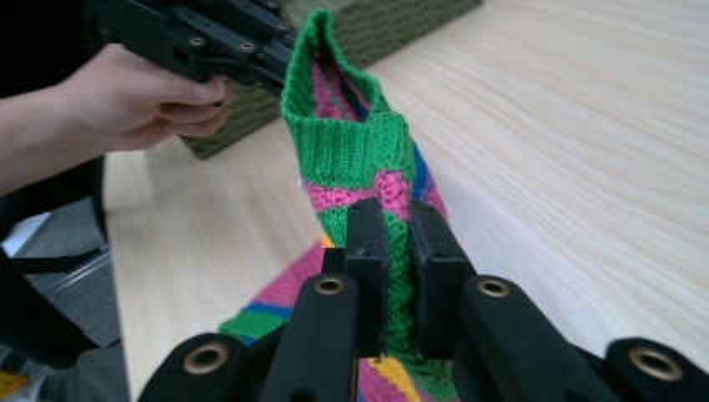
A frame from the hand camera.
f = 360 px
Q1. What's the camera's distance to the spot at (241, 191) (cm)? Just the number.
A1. 33.8

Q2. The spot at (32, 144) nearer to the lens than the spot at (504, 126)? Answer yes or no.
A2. Yes

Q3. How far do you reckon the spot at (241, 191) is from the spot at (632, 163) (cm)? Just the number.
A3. 31.3

